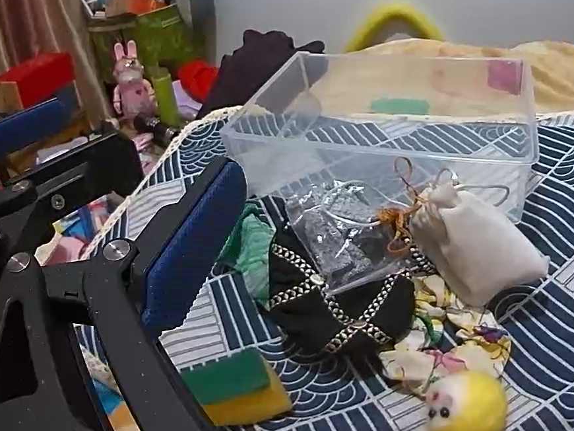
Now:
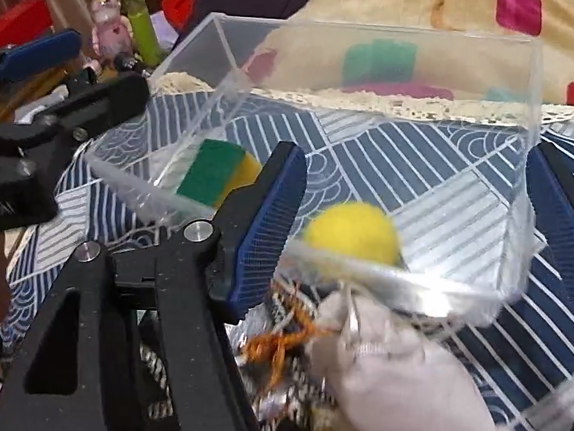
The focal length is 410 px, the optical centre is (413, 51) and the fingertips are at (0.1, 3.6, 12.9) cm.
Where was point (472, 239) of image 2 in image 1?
[498, 180]
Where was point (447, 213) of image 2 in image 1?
[479, 168]
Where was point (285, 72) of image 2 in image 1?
[336, 107]
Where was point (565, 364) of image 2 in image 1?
[564, 252]
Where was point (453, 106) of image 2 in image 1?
[469, 118]
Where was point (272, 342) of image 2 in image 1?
[394, 212]
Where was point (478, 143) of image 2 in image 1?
[493, 132]
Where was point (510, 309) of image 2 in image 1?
[523, 221]
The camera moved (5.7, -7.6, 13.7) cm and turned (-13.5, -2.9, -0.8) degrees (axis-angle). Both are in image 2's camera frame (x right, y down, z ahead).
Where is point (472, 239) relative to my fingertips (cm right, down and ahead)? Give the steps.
Match in image 1: (498, 180)
Lens distortion: large, but it mostly cancels out here
Corrected for the turn = (498, 180) rotated by (13.5, 2.9, 0.8) degrees = (515, 82)
Parallax in y = 82 - 239 = -157 px
Pixels from centre = 82 - 51 = 31 px
Depth = (focal length * move down - pixels from centre * move ahead) / parallax = (410 * (-7.6) - 31 * 13.7) / (-157) = (-3116 - 424.7) / (-157) = -3540.7 / (-157) = 22.6 cm
Right of the camera: about 3.5 cm
Down from the camera: about 11.2 cm
From the fingertips = (right, down, depth) - fingertips = (3.5, 11.2, 22.6) - (0.1, 3.6, 12.9) = (3.4, 7.6, 9.7) cm
Would the fingertips close on that exact spot? no
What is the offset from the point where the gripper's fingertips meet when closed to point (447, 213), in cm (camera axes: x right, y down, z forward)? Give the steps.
Match in image 1: (479, 168)
Lens distortion: small
Corrected for the turn = (479, 168) rotated by (13.5, 2.9, 0.8) degrees = (497, 70)
Parallax in y = 70 - 213 = -143 px
Pixels from centre = 70 - 51 = 19 px
Depth = (focal length * move down - pixels from centre * move ahead) / parallax = (410 * (-7.6) - 19 * 13.7) / (-143) = (-3116 - 260.3) / (-143) = -3376.3 / (-143) = 23.6 cm
Right of the camera: about 2.1 cm
Down from the camera: about 9.9 cm
From the fingertips = (right, down, depth) - fingertips = (2.1, 9.9, 23.6) - (0.1, 3.6, 12.9) = (2.0, 6.3, 10.7) cm
Would the fingertips close on that exact spot? no
